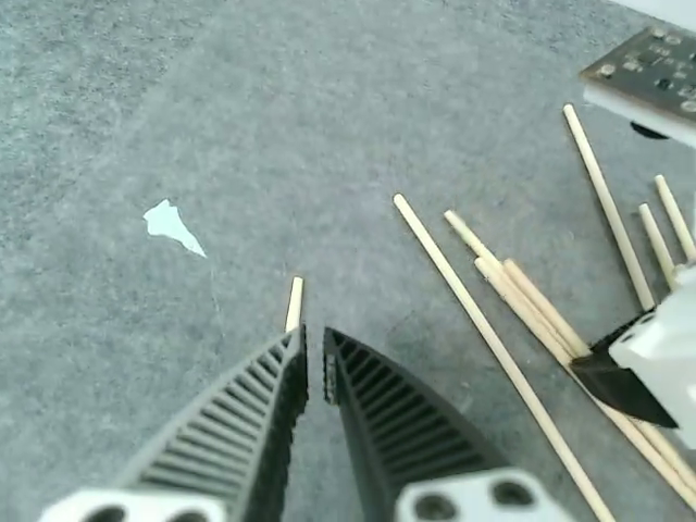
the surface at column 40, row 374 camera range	19.4 centimeters
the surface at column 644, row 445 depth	21.7 centimeters
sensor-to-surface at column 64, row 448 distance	18.4 centimeters
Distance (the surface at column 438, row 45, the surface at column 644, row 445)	25.5 centimeters
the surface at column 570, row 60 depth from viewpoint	33.4 centimeters
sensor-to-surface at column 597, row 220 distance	27.4 centimeters
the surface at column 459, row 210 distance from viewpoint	26.3 centimeters
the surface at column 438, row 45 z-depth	32.1 centimeters
